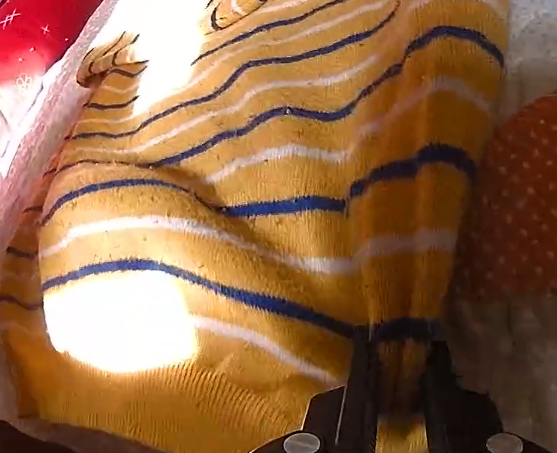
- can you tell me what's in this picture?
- a yellow knitted garment with blue and white stripes lies in patches of bright light, with a black gripper at its lower edge and red patterned fabric off to the sides.
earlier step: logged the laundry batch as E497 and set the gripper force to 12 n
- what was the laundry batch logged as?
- the laundry batch was logged as E497.
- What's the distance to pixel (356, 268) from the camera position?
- 13.5 cm
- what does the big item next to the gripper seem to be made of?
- knitted fabric
